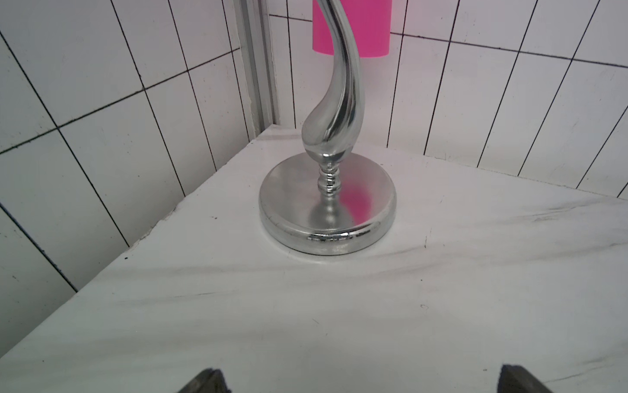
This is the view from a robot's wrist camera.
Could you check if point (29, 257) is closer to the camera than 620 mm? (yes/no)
yes

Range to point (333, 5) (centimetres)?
20.5 cm

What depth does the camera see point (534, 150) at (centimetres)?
35.8 cm

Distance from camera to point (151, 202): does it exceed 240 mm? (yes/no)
yes

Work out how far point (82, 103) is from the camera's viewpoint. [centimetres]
27.0 cm

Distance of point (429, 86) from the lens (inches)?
14.9 in

